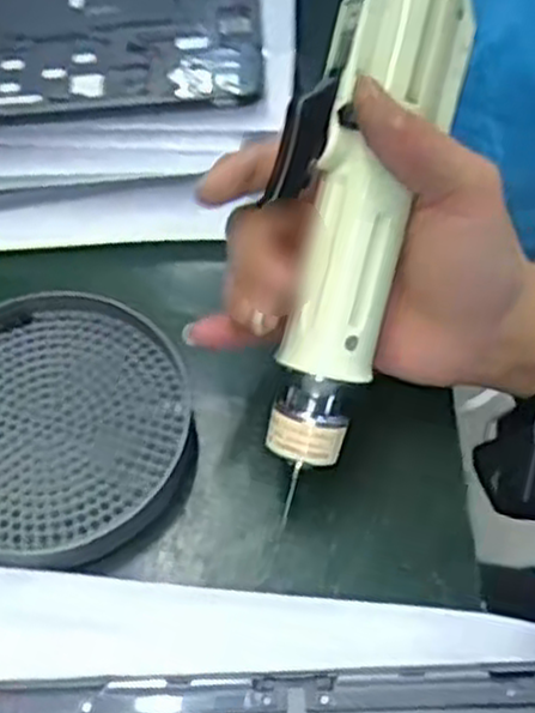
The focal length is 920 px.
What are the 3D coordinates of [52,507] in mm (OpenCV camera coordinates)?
(-82, 57, 345)

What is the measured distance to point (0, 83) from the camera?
0.418m

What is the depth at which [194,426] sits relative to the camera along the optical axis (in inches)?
14.46

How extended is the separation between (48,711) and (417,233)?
0.204m

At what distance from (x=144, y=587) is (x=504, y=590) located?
1.008 feet

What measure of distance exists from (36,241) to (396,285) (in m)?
0.183

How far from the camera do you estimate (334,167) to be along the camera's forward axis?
30.9 cm

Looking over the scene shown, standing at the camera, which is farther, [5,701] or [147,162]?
[147,162]

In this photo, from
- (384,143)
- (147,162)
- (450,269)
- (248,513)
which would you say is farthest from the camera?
(147,162)

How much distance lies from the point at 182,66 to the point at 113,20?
0.048 metres

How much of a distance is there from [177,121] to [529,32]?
37.7 centimetres

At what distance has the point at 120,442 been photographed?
1.172 feet

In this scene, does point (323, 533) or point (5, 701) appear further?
point (323, 533)

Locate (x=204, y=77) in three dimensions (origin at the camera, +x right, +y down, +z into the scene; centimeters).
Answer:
(-2.9, -12.5, 41.6)

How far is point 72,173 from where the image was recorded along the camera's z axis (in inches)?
16.19

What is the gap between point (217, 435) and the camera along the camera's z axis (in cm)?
36.9

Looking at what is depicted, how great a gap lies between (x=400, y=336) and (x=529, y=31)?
421 millimetres

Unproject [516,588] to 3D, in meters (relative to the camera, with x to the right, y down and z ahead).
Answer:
(0.148, 0.139, 0.560)

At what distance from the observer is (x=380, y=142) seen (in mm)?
287

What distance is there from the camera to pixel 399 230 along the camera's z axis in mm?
312

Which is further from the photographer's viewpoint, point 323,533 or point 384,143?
point 323,533

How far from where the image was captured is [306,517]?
1.148ft

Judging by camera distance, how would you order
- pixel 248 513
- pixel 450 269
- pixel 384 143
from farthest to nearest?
pixel 248 513 → pixel 450 269 → pixel 384 143
